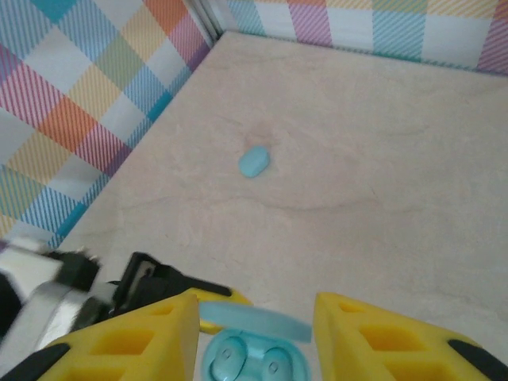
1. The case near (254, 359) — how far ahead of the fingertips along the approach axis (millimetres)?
37mm.
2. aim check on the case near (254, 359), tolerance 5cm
no
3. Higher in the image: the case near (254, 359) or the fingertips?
The fingertips.
